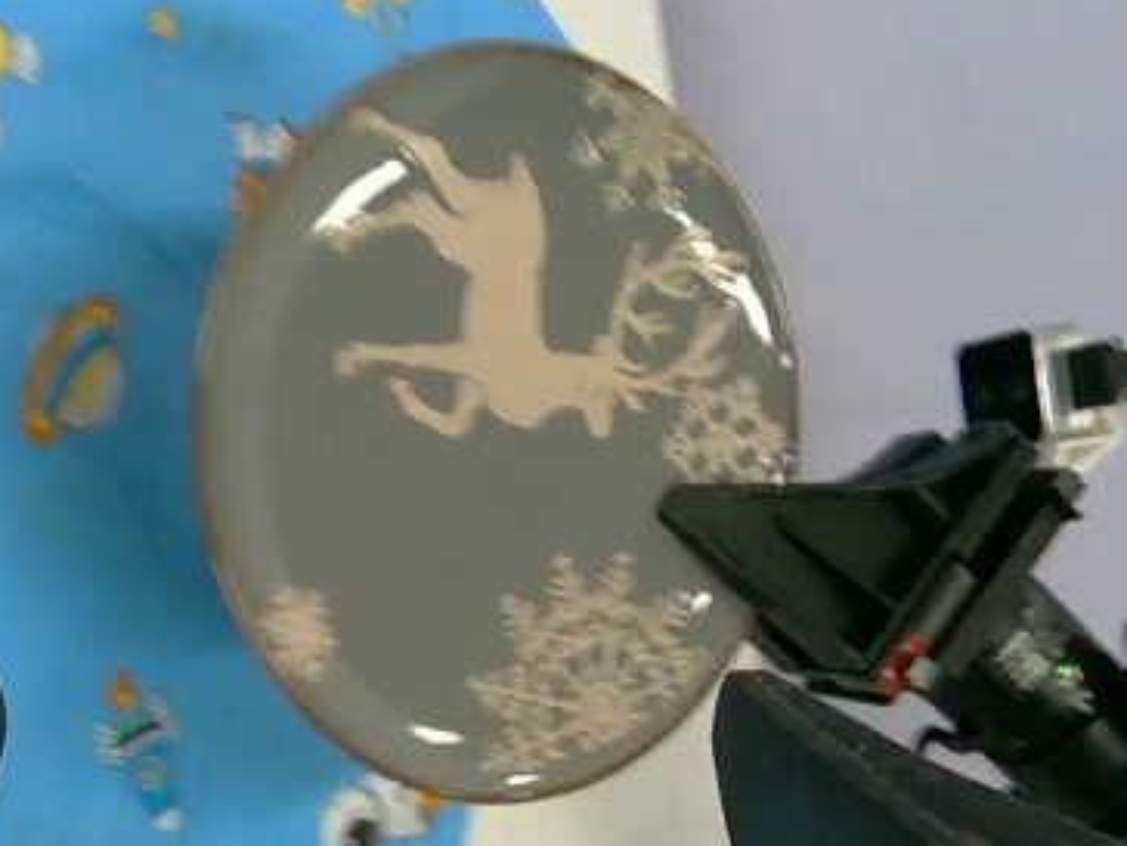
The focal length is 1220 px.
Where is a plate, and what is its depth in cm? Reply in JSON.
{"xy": [493, 317], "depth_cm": 34.0}
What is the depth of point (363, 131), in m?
0.303
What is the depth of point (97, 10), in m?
0.416
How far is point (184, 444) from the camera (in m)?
0.433
